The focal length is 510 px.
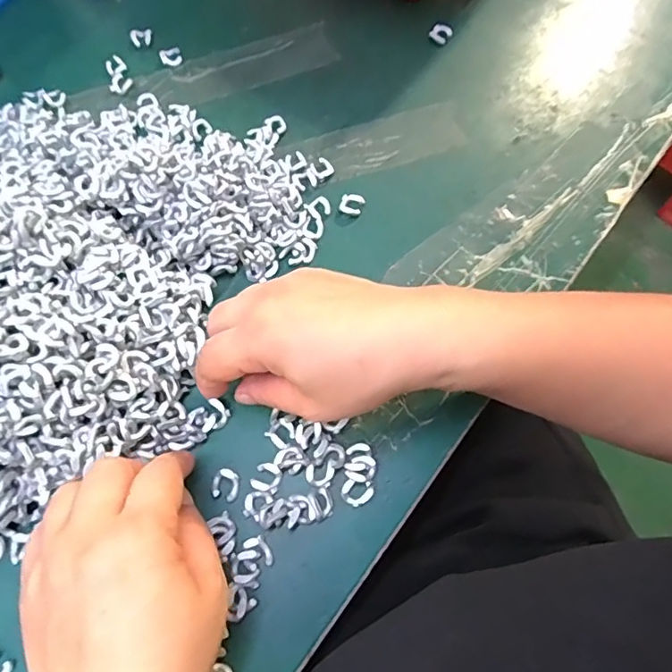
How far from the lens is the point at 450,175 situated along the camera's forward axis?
1.180ft

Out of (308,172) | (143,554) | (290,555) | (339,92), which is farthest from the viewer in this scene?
(339,92)

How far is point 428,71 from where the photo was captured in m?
0.394

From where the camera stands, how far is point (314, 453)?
11.06 inches

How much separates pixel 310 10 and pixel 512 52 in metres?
0.162

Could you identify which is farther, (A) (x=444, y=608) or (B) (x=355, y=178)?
(B) (x=355, y=178)

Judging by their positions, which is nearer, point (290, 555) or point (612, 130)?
point (290, 555)

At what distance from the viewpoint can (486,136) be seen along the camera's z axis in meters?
0.376

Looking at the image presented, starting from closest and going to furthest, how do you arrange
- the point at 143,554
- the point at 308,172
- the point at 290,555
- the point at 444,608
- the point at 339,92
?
the point at 143,554 < the point at 444,608 < the point at 290,555 < the point at 308,172 < the point at 339,92

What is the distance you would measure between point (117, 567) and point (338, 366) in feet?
0.377

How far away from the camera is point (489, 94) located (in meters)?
0.388

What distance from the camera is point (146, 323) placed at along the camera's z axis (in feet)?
0.921

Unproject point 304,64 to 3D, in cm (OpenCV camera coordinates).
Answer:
(-2.5, -21.0, 39.7)

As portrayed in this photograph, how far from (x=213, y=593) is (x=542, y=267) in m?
0.267

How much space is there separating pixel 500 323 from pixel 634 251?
1110mm

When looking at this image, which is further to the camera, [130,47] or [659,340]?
[130,47]

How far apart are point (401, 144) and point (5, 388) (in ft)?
0.951

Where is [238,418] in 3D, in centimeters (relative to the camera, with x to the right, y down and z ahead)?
(-5.5, 4.7, 29.1)

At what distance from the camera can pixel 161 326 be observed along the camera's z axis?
0.934 feet

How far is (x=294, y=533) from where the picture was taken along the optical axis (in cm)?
26.9

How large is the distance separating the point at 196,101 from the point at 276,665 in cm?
36.5

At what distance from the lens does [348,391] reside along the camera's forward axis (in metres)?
0.227

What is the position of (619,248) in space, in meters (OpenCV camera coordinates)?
(0.640, -0.196, 1.157)
